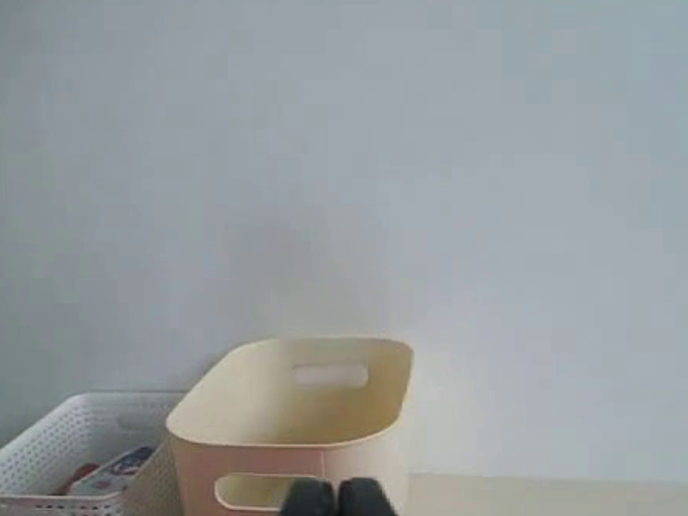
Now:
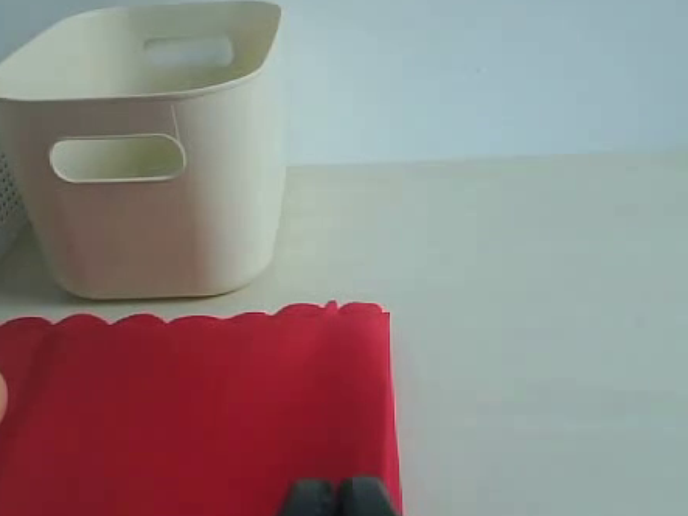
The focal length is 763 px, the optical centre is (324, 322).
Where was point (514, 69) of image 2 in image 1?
[623, 405]
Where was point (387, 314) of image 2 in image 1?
out of view
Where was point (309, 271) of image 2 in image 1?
out of view
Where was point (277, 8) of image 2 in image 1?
[409, 349]
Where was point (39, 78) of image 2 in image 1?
[209, 405]
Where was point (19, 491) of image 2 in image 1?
out of view
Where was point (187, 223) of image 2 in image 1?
out of view
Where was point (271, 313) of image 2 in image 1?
out of view
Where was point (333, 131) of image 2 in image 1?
[452, 446]
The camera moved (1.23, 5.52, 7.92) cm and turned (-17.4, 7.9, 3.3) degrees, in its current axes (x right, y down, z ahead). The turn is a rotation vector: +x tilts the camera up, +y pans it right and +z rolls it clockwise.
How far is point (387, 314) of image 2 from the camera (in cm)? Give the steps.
In image 1: out of view, so can't triangulate
Estimated depth ≈ 47.5 cm
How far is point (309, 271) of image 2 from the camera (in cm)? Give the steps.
In image 1: out of view, so can't triangulate
Estimated depth ≈ 54.4 cm
